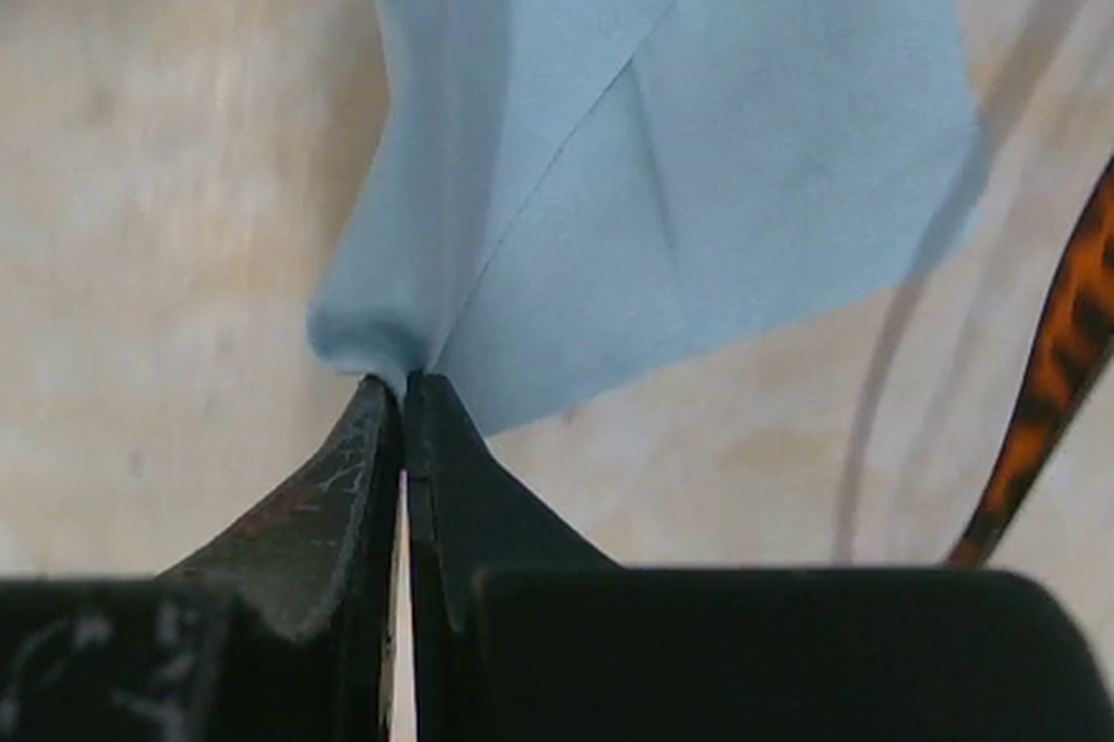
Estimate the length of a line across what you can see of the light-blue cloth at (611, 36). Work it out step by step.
Physical span ≈ 8.4 cm
Endpoints: (385, 36), (958, 36)
Apparent span = 958 − 385 = 573 px
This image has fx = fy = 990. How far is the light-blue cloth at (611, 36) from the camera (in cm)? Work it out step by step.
Depth = focal length × physical span / apparent span = 990 × 8.4 / 573 = 14.5 cm
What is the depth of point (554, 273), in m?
0.156
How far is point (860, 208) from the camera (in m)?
0.153
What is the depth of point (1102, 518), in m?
0.175
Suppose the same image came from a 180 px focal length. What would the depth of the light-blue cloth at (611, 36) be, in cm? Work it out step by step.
Depth = focal length × physical span / apparent span = 180 × 8.4 / 573 = 2.6 cm
